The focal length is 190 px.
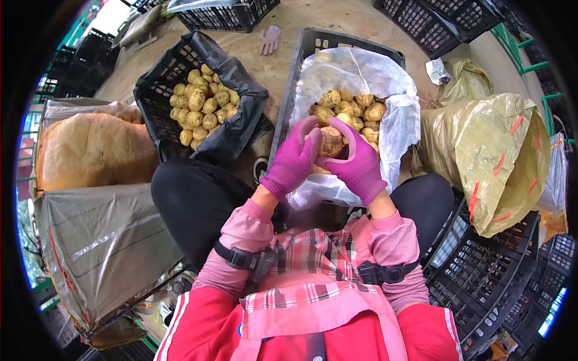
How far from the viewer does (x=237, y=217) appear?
0.303 metres

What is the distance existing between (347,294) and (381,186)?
0.182 m

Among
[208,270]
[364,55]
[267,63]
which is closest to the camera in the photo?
[208,270]

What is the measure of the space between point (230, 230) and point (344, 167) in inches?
8.70

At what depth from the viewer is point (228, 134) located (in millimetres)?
446

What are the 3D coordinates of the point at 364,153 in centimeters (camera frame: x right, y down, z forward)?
(10.9, -6.7, 28.4)

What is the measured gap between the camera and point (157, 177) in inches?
10.49

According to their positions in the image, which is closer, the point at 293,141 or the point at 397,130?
the point at 293,141

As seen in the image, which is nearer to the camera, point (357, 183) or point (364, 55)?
point (357, 183)

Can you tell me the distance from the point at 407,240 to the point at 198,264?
1.351 ft

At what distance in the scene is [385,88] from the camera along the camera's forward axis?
443mm

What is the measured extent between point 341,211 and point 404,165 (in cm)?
35.3

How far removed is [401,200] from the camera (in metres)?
0.348

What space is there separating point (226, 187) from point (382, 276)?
35.6 centimetres

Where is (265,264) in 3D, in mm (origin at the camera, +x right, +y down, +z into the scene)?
(-58, 126, 314)

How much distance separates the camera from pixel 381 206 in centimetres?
29.0

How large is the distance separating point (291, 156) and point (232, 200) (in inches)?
5.99

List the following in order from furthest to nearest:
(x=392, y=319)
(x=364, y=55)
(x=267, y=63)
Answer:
(x=267, y=63) > (x=364, y=55) > (x=392, y=319)

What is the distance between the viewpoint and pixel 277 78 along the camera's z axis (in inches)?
26.70

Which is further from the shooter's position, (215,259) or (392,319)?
(215,259)

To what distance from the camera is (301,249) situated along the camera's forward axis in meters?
0.409

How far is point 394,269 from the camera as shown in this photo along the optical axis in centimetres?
28.3

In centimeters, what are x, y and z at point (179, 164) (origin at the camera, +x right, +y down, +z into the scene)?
(-21.0, -5.5, 28.0)
